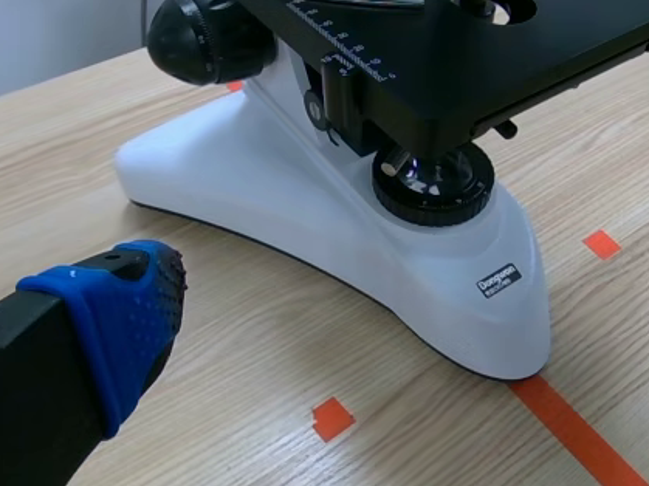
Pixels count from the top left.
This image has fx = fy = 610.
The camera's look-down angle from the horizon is 49 degrees.
